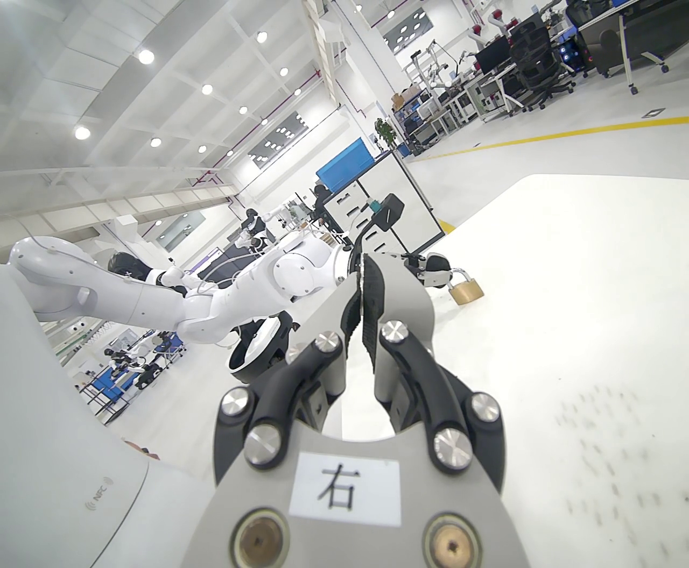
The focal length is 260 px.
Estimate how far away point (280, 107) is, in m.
5.713
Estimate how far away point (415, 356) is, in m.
0.079
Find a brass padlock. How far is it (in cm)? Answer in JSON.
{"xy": [465, 292], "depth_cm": 41.1}
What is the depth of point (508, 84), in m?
3.911
